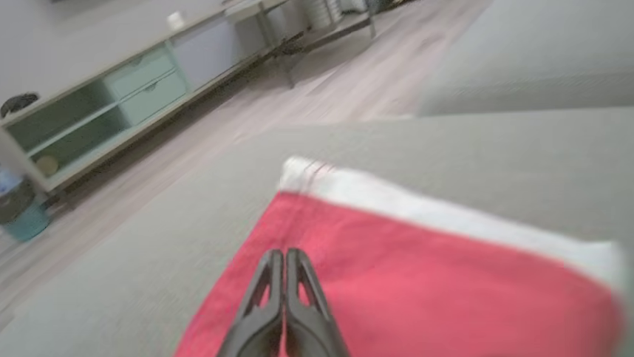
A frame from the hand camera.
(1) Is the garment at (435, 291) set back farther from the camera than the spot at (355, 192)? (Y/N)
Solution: N
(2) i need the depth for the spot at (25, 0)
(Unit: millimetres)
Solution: Close to 1909 mm.
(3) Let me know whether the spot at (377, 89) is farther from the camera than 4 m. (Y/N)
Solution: N
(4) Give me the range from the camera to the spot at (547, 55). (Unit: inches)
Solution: Roughly 18.9 in from the viewpoint.
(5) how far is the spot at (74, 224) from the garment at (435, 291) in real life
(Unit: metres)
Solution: The distance is about 1.893 m.
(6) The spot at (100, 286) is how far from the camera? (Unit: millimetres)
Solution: Maybe 331 mm.
